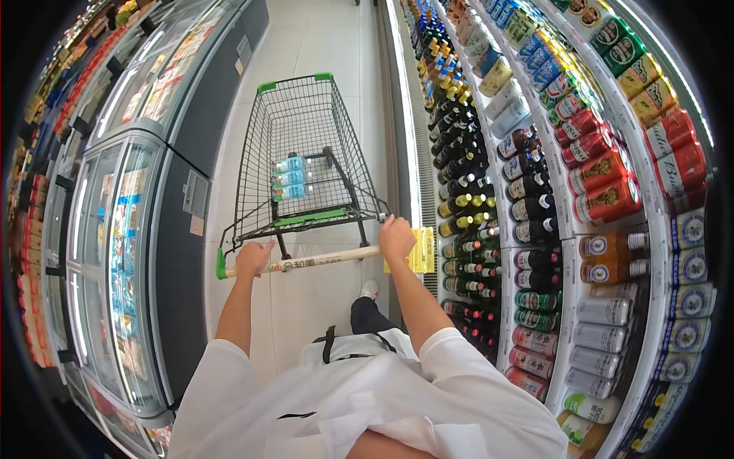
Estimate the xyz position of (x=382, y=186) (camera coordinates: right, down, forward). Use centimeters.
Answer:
(12.7, -30.0, 164.9)

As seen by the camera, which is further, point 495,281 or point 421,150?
point 421,150

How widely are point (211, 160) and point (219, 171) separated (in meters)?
0.112

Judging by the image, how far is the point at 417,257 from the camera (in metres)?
1.090

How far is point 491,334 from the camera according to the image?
2.790 ft

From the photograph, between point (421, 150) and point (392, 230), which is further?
point (421, 150)

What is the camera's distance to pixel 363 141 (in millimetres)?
1651

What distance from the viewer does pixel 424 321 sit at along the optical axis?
1.215 feet

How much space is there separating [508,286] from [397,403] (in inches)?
26.05

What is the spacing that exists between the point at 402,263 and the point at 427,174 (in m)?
0.782

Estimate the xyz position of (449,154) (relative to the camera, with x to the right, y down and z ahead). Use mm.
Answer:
(389, -340, 992)

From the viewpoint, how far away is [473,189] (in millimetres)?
954

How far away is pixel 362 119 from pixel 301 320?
1.513 meters

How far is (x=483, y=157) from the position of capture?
3.168ft

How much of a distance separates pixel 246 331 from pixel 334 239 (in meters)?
1.096

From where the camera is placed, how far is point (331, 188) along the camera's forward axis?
1.149 m

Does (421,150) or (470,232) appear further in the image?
(421,150)

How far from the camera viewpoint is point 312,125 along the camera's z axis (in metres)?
1.141

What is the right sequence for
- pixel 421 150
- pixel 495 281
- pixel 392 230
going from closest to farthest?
1. pixel 392 230
2. pixel 495 281
3. pixel 421 150

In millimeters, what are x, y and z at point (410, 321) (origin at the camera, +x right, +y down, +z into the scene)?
(82, 165, 393)

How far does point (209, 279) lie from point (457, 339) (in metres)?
1.593

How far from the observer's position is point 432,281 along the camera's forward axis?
1.085 m

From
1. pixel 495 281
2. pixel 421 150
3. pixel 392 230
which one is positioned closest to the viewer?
pixel 392 230
